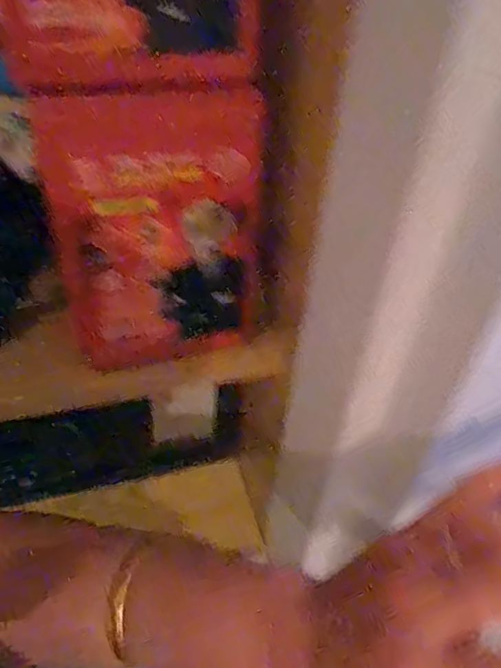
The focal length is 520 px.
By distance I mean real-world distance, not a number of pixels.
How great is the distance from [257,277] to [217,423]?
0.139 m

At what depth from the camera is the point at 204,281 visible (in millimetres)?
375

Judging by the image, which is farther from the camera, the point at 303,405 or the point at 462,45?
the point at 303,405

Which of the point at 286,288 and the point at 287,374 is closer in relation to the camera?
the point at 286,288

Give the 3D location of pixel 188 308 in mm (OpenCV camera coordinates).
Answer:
(-45, -19, 386)

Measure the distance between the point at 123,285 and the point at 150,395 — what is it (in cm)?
9.9

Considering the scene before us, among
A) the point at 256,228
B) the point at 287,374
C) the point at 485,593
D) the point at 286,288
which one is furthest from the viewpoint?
the point at 287,374

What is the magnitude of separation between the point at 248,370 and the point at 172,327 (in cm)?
7.5

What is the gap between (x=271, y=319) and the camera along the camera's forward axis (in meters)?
0.407

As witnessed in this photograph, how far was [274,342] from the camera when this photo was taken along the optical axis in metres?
0.420

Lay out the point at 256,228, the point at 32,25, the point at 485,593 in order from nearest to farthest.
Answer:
1. the point at 485,593
2. the point at 32,25
3. the point at 256,228

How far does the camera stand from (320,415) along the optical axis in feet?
1.505

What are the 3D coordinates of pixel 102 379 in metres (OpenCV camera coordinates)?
(-0.114, 0.035, 0.404)

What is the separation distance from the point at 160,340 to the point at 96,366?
5.3 cm

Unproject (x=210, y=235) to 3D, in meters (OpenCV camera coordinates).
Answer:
(-0.026, -0.066, 0.348)

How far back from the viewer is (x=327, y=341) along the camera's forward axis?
1.416 ft

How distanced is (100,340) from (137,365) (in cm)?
3.4

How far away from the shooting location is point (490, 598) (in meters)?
0.188

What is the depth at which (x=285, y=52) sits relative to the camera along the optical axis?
0.996 feet

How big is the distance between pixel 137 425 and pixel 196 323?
0.105 m

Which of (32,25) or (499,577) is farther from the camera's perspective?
(32,25)

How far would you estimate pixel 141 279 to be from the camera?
1.195 ft

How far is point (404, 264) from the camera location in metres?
0.262
